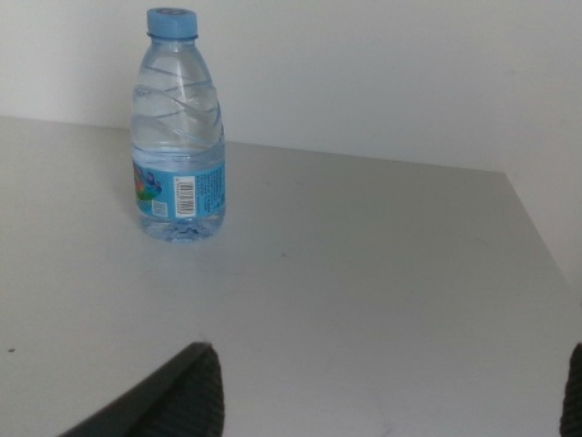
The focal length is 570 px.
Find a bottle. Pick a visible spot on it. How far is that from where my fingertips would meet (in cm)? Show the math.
Where the fingertips would meet: pixel (394, 385), depth ≈ 11.9 cm
Bottle: pixel (177, 127), depth ≈ 40.5 cm
Forward = object depth − fingertip depth = 40.5 − 11.9 = 28.6 cm
Right of the fingertips ≈ -13.5 cm
Down from the fingertips ≈ -10.5 cm
Distance = √(forward² + right² + down²) = √(28.6² + (-13.5)² + (-10.5)²) = 33.3 cm
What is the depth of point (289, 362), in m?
0.341
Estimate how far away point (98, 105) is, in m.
0.615
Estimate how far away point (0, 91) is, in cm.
60.1
